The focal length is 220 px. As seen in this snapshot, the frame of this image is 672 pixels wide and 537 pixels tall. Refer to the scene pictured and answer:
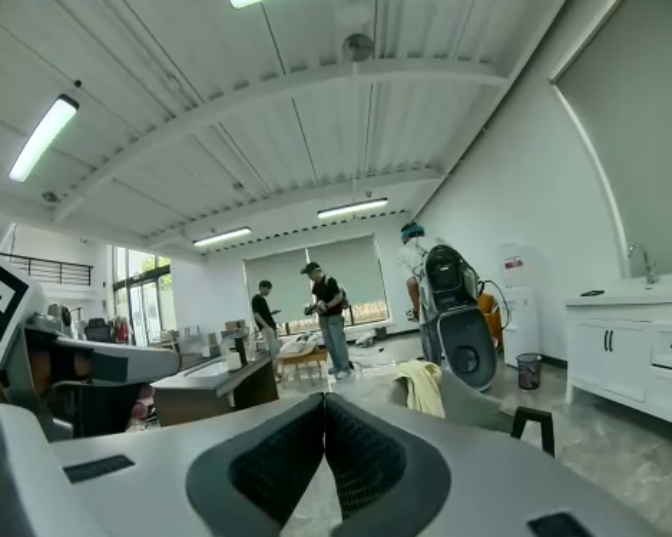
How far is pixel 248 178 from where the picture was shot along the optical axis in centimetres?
266.7

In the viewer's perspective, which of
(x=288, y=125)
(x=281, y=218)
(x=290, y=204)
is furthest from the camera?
(x=281, y=218)

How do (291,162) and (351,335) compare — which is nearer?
(291,162)

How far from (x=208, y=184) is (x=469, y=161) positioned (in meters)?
3.417

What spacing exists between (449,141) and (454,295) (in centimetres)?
237.8

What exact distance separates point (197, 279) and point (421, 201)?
17.669 feet

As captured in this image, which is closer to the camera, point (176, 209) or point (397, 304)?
point (176, 209)

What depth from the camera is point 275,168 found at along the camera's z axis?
261.1cm

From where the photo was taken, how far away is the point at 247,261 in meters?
4.878

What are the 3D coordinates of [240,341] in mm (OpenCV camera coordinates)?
(-580, 433, 1188)

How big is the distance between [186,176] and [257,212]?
116.6cm

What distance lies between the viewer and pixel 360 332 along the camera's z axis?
4.513 metres

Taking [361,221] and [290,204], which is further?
[361,221]

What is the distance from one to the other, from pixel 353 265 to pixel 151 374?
467.2 centimetres

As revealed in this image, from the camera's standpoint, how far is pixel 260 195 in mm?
3152

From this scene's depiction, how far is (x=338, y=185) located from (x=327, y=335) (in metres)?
2.190

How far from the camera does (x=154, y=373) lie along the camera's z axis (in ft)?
0.407

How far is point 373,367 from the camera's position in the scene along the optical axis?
2832 millimetres

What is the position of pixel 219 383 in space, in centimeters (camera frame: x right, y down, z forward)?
(-56.1, 54.3, 87.6)

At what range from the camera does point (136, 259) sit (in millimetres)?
5069

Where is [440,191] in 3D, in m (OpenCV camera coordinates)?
(1.752, -1.327, 3.414)

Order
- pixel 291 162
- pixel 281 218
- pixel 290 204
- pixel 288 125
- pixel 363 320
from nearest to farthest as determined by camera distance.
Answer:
pixel 288 125
pixel 291 162
pixel 290 204
pixel 281 218
pixel 363 320

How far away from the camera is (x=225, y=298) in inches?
186.23
